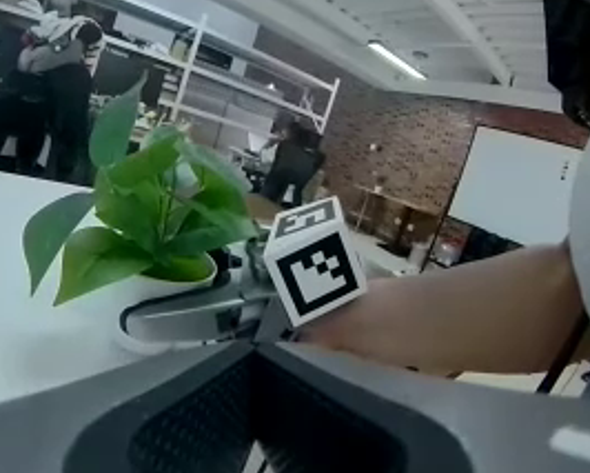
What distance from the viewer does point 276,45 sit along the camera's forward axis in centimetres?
449.2

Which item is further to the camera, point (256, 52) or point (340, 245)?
point (256, 52)

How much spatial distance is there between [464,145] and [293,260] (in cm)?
489.2

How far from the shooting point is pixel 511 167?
8.792 ft

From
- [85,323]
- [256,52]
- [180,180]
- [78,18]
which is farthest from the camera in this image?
[256,52]

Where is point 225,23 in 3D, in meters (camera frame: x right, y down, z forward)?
(-0.944, -3.013, 4.104)

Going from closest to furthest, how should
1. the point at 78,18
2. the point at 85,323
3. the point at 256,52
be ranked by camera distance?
the point at 85,323 < the point at 78,18 < the point at 256,52

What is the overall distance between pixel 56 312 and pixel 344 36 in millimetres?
5162

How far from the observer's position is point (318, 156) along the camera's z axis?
296.0cm

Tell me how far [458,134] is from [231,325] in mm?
4993

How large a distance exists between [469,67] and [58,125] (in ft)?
16.687

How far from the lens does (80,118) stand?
127.3 centimetres

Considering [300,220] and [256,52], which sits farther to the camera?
[256,52]

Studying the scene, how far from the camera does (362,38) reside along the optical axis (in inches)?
165.82

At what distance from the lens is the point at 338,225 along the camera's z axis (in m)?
0.254

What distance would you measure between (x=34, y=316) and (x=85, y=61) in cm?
146.4

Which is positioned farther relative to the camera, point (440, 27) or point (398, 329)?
point (440, 27)

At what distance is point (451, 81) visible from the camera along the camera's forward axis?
14.479ft

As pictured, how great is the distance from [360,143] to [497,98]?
2.297m

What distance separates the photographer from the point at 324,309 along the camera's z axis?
271 mm

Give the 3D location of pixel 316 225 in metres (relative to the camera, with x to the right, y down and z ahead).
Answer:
(0.017, -0.008, 0.263)

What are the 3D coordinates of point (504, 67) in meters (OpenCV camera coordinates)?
(2.783, -2.063, 3.730)

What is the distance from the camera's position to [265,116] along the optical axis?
15.764ft
